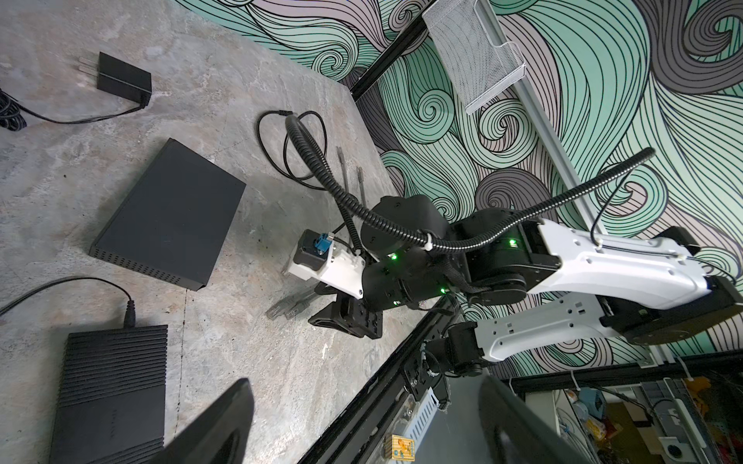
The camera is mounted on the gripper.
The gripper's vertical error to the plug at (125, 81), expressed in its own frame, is eleven centimetres up.
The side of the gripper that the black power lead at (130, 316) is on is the left.
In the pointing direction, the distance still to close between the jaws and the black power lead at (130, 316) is thirteen centimetres.
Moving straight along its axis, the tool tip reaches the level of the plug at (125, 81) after thirty-one centimetres.
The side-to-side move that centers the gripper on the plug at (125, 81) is twenty-nine centimetres left.
